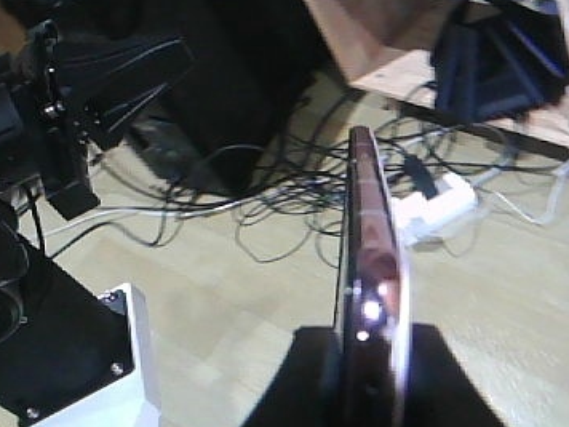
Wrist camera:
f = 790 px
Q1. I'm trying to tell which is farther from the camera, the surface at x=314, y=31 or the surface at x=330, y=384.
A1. The surface at x=314, y=31 is farther.

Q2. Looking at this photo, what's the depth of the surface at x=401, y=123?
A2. Roughly 5.6 feet.

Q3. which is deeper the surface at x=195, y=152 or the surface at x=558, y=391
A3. My answer is the surface at x=195, y=152.

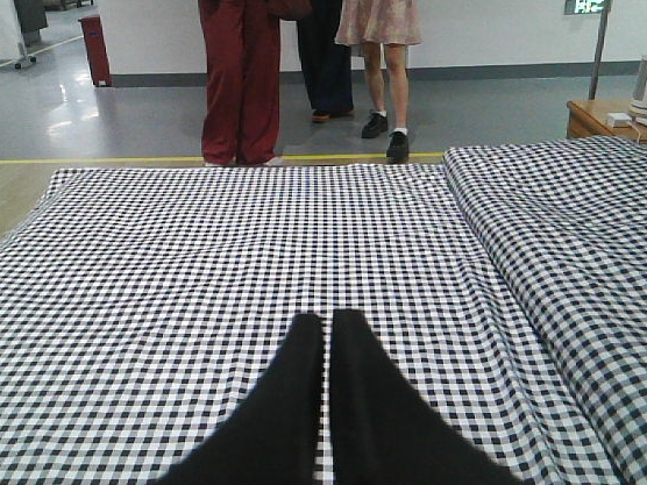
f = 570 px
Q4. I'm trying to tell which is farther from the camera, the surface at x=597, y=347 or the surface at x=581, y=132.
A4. The surface at x=581, y=132 is farther.

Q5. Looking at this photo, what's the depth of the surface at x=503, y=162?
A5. Roughly 4.4 feet.

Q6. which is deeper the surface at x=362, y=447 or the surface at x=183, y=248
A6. My answer is the surface at x=183, y=248.

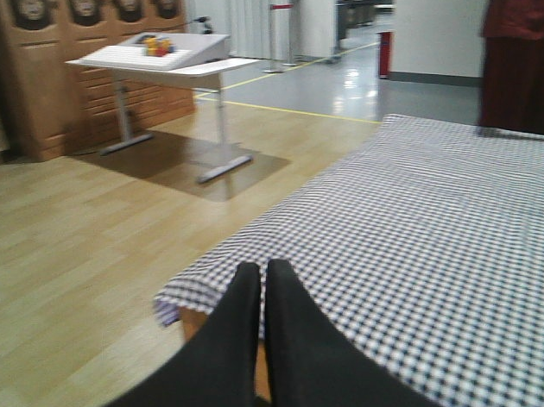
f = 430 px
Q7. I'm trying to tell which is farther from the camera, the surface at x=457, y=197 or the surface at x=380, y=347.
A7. The surface at x=457, y=197 is farther.

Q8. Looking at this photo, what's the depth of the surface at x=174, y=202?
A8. Roughly 7.7 feet.

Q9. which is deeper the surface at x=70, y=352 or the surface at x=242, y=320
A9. My answer is the surface at x=70, y=352.

